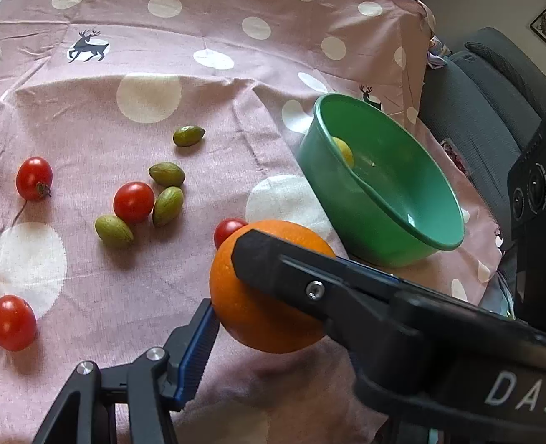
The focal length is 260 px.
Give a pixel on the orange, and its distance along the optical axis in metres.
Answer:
(258, 313), 0.090 metres

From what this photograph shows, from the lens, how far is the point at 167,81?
0.216 meters

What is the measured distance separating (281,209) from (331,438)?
0.576ft

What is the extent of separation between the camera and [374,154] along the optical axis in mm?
320

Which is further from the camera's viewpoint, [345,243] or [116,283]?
[345,243]

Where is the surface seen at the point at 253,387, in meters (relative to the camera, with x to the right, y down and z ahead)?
(-0.010, 0.080, 0.105)

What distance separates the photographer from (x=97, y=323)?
114mm

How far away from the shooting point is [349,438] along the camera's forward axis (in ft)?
0.411

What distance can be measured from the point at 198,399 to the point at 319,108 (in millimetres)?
223

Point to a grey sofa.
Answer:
(488, 104)

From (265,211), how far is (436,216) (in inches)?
8.60

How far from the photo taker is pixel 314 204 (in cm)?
19.9

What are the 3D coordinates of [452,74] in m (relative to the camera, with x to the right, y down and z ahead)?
(0.623, -0.541, 0.629)

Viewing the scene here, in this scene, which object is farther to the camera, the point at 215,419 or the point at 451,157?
the point at 451,157

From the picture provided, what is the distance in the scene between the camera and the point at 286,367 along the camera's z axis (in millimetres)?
118

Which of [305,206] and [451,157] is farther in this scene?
[451,157]

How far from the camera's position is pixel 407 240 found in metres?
0.173

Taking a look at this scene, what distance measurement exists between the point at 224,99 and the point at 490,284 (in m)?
0.733

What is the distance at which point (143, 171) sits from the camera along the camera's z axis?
0.605ft
